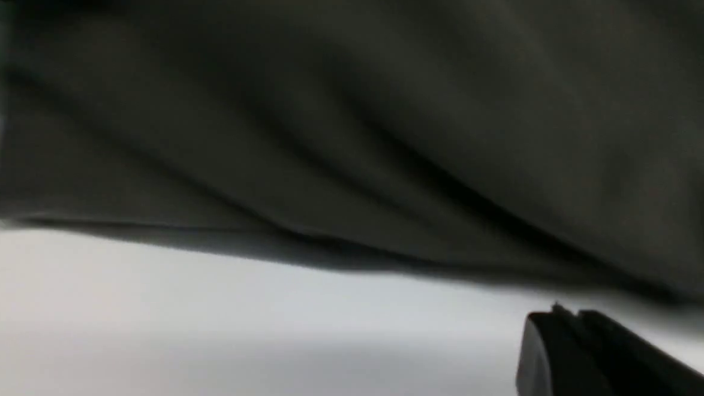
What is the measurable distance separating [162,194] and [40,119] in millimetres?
65

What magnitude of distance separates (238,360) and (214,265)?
0.038 meters

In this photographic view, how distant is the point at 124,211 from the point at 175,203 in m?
0.021

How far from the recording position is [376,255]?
8.08 inches

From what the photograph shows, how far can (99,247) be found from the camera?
0.737 feet

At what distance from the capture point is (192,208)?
8.66 inches

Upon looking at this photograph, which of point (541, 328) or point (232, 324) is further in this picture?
point (232, 324)

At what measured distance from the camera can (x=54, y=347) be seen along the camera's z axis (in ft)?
0.728

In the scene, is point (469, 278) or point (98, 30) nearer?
point (469, 278)

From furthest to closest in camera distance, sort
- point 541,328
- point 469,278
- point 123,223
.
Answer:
point 123,223 > point 469,278 > point 541,328

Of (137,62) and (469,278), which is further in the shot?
(137,62)

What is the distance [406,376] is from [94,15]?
7.53 inches

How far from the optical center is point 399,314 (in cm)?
20.0

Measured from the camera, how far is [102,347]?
0.716ft

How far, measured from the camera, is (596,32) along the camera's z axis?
0.209 m

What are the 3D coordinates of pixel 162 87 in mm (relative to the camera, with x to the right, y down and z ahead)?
(-78, -46, 229)

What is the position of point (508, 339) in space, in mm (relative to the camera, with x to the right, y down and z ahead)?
(56, 51, 192)

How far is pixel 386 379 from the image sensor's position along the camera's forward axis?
0.642 feet

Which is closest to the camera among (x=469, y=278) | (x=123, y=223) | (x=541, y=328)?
(x=541, y=328)

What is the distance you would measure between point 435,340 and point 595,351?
106 mm

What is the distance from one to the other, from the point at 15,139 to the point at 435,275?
0.186 meters

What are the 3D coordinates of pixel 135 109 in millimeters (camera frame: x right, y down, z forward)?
(-90, -37, 230)

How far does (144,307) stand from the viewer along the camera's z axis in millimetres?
218
